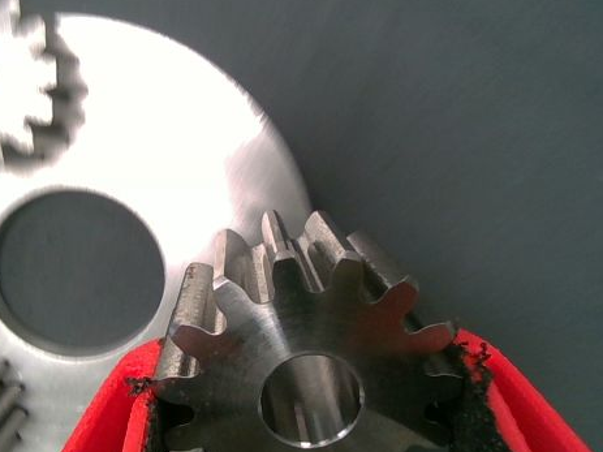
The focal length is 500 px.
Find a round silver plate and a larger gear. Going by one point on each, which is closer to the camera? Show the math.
Round silver plate: at (172, 142), depth ~ 13.9 cm
Larger gear: at (280, 330), depth ~ 7.4 cm
Compare the depths: 7.4 < 13.9
Answer: larger gear
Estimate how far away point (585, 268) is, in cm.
16.6
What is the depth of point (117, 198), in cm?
14.0
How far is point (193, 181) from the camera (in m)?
0.142
